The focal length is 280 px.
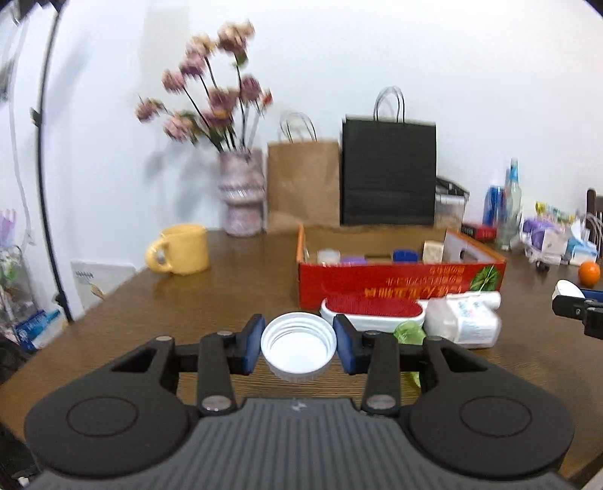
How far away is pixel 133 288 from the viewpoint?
44.1cm

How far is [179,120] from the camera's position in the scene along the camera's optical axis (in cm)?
59.4

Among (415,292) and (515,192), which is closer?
(415,292)

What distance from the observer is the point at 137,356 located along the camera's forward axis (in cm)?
8.0

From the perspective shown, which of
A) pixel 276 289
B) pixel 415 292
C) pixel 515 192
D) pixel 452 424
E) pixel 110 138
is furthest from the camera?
pixel 110 138

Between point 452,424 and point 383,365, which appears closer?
point 452,424

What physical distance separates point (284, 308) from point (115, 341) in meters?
0.24

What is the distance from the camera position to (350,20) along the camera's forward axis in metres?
0.65

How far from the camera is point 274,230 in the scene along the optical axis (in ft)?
2.62

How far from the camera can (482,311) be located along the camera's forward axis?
0.917 ft

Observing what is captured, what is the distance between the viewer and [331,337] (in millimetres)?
132

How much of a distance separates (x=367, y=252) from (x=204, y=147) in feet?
1.99

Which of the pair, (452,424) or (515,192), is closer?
(452,424)

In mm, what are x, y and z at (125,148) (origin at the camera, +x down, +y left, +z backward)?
(-379, 640, -832)

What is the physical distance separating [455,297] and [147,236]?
0.98 metres

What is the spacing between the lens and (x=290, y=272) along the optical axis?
0.52m

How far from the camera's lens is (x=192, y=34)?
2.269ft

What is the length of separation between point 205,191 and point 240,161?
22.1cm

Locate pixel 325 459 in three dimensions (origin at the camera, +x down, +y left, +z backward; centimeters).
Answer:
(3.9, -0.5, -4.2)

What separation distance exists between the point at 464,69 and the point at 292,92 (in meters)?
0.57

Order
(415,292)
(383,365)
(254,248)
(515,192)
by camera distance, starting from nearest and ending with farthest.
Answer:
(383,365)
(415,292)
(254,248)
(515,192)

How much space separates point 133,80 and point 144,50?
0.12m

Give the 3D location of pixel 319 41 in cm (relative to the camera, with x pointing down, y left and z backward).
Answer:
(-64.4, -5.7, -68.2)
